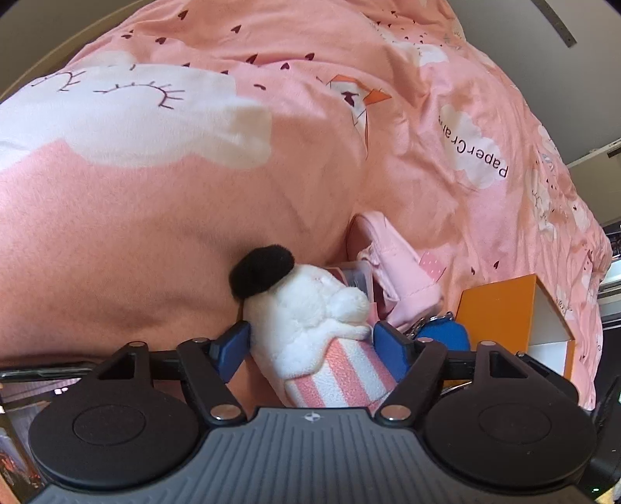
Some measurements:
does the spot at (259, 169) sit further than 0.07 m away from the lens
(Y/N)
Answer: Y
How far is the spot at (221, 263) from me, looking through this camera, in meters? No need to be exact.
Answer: Approx. 0.14 m
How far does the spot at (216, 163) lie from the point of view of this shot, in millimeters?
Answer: Approx. 130 mm
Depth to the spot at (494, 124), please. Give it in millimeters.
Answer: Approx. 404 mm
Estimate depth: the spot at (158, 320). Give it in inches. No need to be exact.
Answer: Approx. 4 in
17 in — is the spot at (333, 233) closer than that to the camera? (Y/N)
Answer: Y
